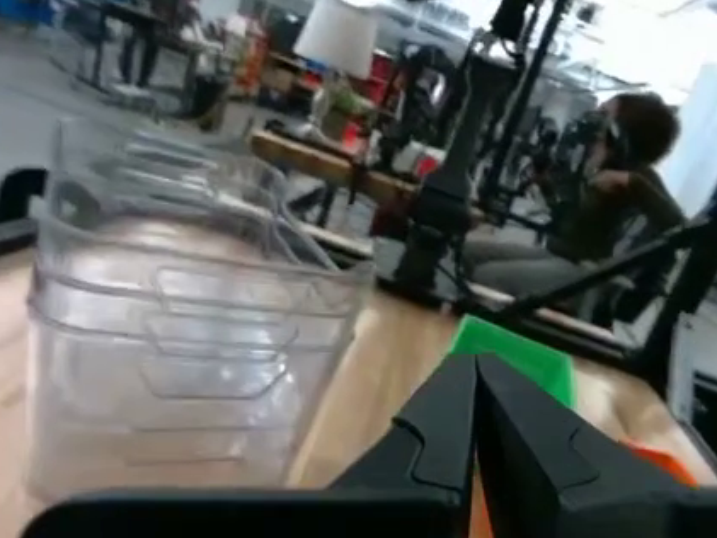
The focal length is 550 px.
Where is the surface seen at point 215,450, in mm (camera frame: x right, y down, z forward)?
(-84, 108, 337)

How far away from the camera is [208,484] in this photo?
35.0 centimetres

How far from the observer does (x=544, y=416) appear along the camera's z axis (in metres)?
0.072

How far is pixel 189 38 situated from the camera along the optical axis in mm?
5290

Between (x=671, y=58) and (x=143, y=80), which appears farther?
(x=143, y=80)

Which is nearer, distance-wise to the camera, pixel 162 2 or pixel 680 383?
pixel 680 383

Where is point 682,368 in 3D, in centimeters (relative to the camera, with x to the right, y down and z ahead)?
(42.3, 13.0, 66.8)

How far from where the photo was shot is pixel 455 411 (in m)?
0.076

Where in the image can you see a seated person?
(630, 176)

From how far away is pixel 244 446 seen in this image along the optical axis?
344mm

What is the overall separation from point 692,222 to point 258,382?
631 millimetres

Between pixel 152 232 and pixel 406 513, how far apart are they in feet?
1.576

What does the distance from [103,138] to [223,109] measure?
5.146 m

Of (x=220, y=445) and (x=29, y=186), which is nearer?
(x=220, y=445)

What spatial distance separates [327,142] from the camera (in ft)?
6.450

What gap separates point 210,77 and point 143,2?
0.889 metres

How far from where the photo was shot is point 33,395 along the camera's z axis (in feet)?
0.979

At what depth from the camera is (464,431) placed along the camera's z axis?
0.227 feet
